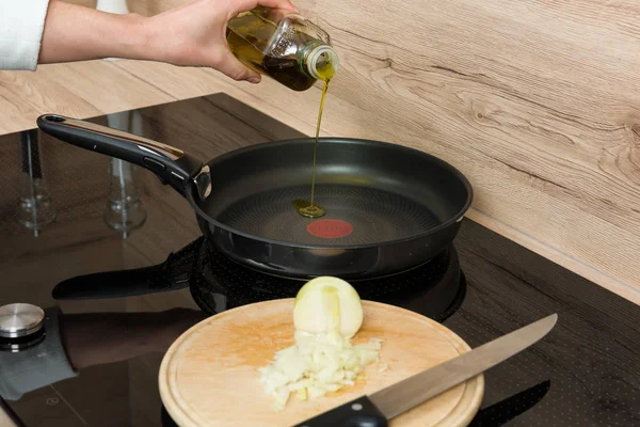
- the black pan handle at (131, 151) or the spot at pixel (382, 347) nearer to camera
Tell me briefly.
- Should be the spot at pixel (382, 347).
- What's the depth of the frying pan at (274, 175) in this frame in metres? Tell me briefly.
- Depth: 1.42 m.
- what is distance between the frying pan at (274, 175) and the black pan handle at (131, 151)
Report lengths in metres. Tell me briefly.
- Approximately 0.19 m.
- Let me know the depth of the red dot in pan at (330, 228). Report lengths in metres. Tell me briefly.
- 1.33 m or so.
